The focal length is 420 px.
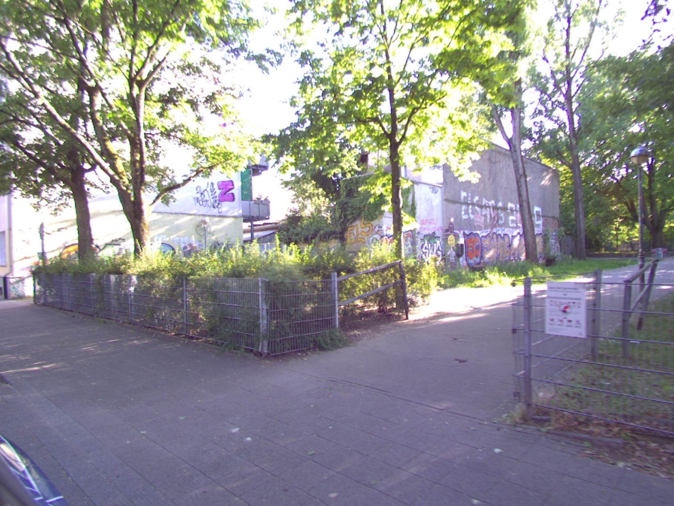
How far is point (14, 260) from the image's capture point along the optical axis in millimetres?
18667

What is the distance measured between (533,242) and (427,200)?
8.30 meters

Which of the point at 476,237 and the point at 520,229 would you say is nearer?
the point at 476,237

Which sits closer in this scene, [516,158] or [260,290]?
[260,290]

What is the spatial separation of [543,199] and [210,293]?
32.2 metres

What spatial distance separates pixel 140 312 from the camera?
10.4m

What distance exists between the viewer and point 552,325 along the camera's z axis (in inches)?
300

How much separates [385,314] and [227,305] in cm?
396

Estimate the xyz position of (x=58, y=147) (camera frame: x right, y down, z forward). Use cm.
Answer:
(-833, -307, 1310)

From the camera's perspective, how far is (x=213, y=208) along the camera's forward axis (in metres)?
25.3

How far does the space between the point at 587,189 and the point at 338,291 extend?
4005cm

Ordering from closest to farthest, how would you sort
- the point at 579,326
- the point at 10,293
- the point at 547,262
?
1. the point at 579,326
2. the point at 10,293
3. the point at 547,262

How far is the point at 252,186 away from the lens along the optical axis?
1094 inches

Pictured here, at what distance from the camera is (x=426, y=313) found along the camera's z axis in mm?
9804

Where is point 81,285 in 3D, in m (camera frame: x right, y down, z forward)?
(-7.10, 0.86, 12.15)

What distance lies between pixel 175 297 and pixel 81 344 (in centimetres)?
181

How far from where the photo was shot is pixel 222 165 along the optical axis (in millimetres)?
12644

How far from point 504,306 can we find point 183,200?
19094mm

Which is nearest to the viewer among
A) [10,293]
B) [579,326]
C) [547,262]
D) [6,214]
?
[579,326]

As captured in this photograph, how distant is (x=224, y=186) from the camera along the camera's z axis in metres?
25.9

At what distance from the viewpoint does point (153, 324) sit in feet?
29.4

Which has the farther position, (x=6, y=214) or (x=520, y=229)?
(x=520, y=229)

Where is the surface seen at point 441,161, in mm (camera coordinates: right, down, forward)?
(3131, -2660, 12485)
